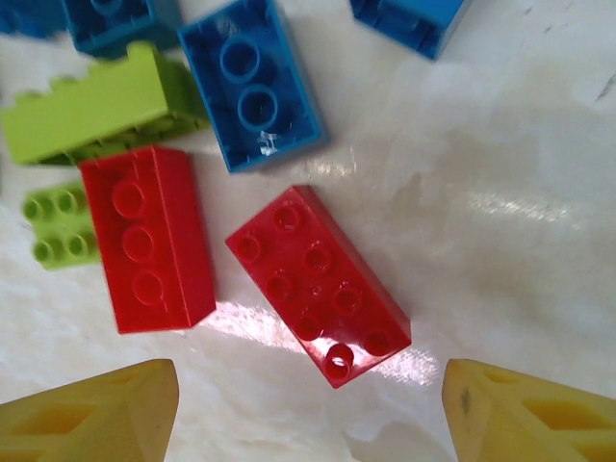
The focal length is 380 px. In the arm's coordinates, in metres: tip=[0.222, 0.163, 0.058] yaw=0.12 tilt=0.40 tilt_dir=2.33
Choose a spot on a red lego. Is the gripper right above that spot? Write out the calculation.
Red lego: at (318, 284)
Going straight down, the gripper lands at: (334, 329)
Offset right in the picture ≈ -0.005 m
Offset up in the picture ≈ 0.015 m
Picture right, in the arm's axes = (cos(yaw), sin(yaw)) = (cos(0.12), sin(0.12)) = (0.993, 0.120)
Picture up, in the arm's axes = (-sin(yaw), cos(yaw)) = (-0.120, 0.993)
Move = offset right * picture right + offset up * picture up = -0.005 * (0.993, 0.120) + 0.015 * (-0.120, 0.993) = (-0.007, 0.014) m
Goal = tip + move = (0.222, 0.163) + (-0.007, 0.014) = (0.215, 0.177) m
Distance to move = sqrt((-0.007)^2 + 0.014^2) = 0.016 m
Lined up (within 0.02 m)? 0.016 < 0.02, so yes
